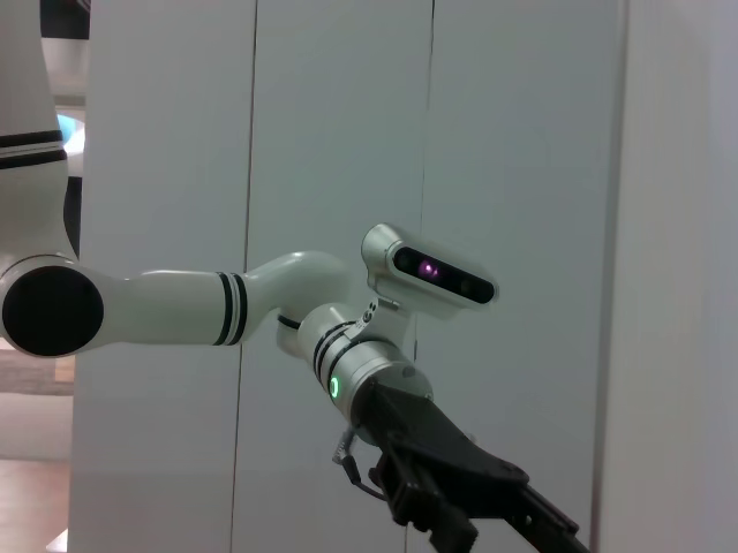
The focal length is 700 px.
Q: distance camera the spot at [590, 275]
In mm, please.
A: 1330 mm
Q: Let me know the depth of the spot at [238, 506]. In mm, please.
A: 1433 mm
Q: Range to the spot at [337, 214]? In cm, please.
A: 139.3 cm
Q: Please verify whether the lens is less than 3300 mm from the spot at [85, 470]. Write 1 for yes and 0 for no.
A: 1
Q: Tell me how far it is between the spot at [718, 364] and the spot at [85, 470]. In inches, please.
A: 48.0 in
